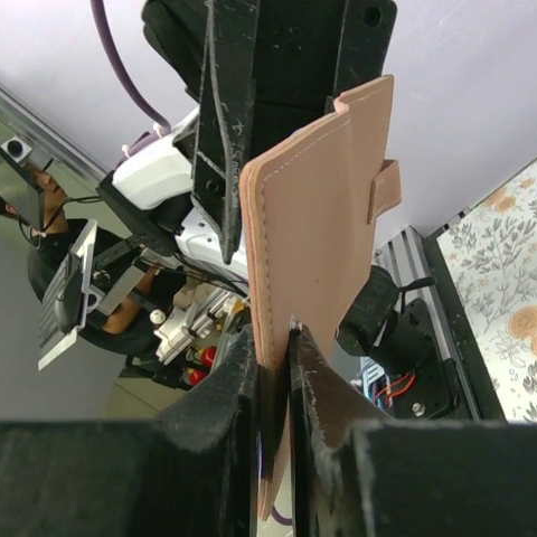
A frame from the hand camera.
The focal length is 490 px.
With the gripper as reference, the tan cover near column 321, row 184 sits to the right.
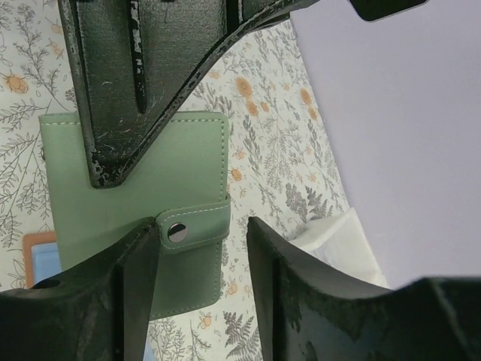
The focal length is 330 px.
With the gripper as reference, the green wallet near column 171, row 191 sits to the left.
